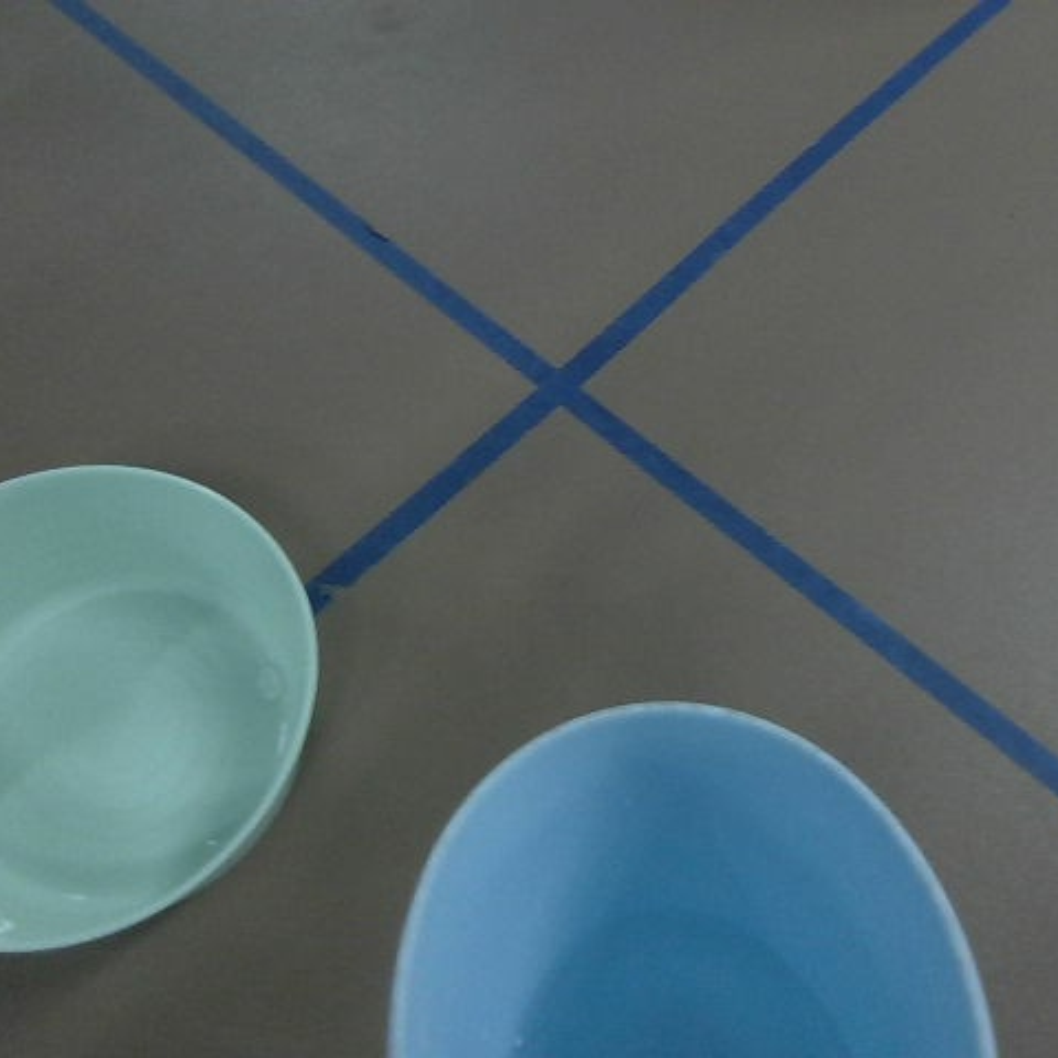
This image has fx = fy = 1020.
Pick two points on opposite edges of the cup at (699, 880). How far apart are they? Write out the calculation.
Real size ≈ 7.8 cm
Opposite edges: (422, 880), (935, 880)
Apparent size = 935 − 422 = 513 px
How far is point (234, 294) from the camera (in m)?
0.352
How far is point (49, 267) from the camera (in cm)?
35.3
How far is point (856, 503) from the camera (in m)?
0.328
